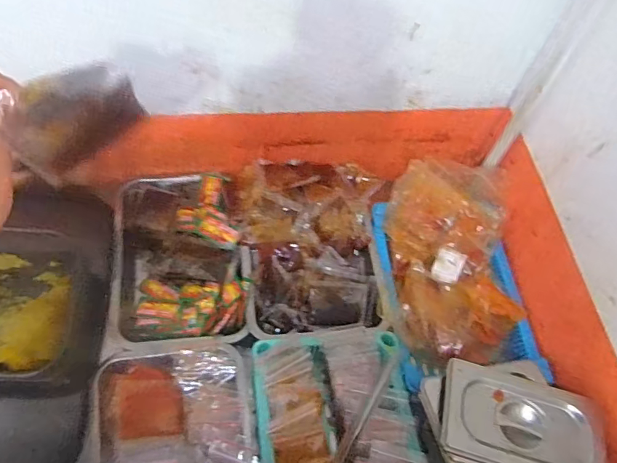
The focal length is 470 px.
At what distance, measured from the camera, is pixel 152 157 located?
74.9 centimetres

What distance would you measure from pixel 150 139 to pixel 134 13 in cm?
20.0

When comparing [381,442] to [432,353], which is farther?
[432,353]

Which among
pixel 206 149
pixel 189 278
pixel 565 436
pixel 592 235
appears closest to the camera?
pixel 565 436

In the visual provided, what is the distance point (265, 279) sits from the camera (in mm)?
697

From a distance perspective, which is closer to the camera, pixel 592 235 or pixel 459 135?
pixel 592 235

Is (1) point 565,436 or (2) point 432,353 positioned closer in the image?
(1) point 565,436

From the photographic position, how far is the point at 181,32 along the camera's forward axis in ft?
1.93

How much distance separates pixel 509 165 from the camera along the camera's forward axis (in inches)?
30.44

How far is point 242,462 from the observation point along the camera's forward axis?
21.44 inches

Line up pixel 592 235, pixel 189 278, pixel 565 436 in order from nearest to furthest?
1. pixel 565 436
2. pixel 592 235
3. pixel 189 278

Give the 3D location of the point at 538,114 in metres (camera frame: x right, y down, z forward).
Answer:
(0.297, -0.148, 0.683)

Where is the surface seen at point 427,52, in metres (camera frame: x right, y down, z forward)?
(0.150, -0.229, 0.667)

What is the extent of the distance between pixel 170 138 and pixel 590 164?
568 mm

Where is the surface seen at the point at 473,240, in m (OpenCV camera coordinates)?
(0.239, 0.018, 0.731)

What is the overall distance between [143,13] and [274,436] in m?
0.54

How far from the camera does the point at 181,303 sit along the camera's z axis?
0.67 m

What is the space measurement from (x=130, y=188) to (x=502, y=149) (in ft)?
1.90

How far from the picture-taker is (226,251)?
2.301 ft

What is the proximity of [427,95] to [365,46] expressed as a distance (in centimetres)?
13.5

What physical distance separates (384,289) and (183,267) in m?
0.30

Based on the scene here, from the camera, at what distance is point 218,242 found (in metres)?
0.71

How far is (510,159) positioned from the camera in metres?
0.77
